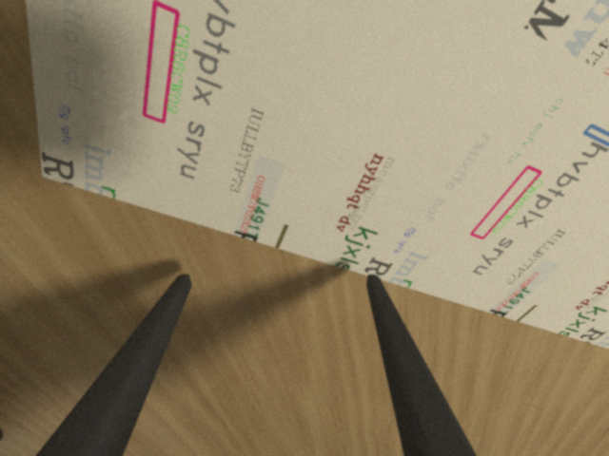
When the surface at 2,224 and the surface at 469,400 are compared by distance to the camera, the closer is the surface at 2,224.
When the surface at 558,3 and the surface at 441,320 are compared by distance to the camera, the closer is the surface at 558,3.
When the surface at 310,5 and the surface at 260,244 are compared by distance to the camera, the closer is the surface at 310,5.
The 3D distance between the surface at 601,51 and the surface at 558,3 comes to 21 millimeters.
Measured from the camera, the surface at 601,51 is 87 millimeters away.
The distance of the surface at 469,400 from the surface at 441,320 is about 87 millimeters.
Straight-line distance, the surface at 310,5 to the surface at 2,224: 141 millimeters.
